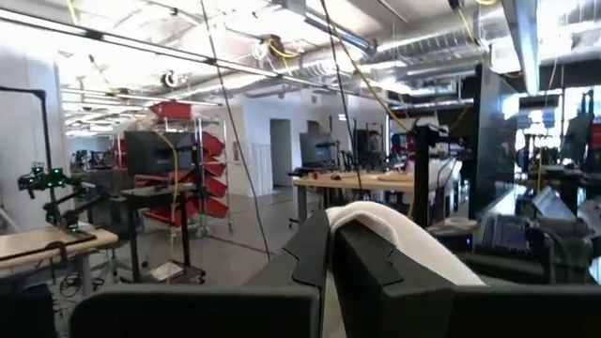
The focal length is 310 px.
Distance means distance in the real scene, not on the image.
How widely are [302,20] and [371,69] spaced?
2.289m

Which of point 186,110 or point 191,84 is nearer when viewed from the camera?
point 186,110

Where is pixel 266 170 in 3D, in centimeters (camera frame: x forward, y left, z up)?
(615.1, 74.1, 3.4)

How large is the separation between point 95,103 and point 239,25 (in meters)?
2.533

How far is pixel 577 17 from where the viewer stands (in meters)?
3.756

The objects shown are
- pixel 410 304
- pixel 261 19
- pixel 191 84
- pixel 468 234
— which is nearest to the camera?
pixel 410 304

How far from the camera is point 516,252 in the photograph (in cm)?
84.5

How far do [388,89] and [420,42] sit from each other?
1282 millimetres

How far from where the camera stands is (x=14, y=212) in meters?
2.792

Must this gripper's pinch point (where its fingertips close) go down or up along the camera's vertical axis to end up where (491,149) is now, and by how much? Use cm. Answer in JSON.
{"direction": "up", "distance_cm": 8.6}

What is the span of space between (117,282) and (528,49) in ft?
18.776

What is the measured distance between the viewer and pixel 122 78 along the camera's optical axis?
4917 millimetres

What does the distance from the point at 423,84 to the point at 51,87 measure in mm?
5806

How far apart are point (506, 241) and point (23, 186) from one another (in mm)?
2907

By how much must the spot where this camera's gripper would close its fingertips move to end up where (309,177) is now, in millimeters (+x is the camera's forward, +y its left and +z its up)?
(2798, -51, -37)

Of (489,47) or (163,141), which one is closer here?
(163,141)

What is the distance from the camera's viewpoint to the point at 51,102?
11.269 feet

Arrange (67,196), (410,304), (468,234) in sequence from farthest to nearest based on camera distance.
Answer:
(67,196), (468,234), (410,304)

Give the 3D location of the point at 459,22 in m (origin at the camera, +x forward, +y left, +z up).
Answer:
(4.189, -2.181, 2.088)

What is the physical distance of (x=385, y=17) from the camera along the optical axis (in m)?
4.372

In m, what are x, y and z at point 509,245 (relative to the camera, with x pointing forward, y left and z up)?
(0.864, -0.592, -0.211)

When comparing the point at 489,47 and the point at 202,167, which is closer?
the point at 202,167

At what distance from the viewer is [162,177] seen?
2.806 metres

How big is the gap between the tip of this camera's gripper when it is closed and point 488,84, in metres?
0.909

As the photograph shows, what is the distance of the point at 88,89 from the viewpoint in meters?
4.565

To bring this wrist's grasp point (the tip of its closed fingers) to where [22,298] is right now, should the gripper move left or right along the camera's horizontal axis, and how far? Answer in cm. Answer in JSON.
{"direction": "left", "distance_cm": 169.0}

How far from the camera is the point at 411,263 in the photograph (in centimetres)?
6.6
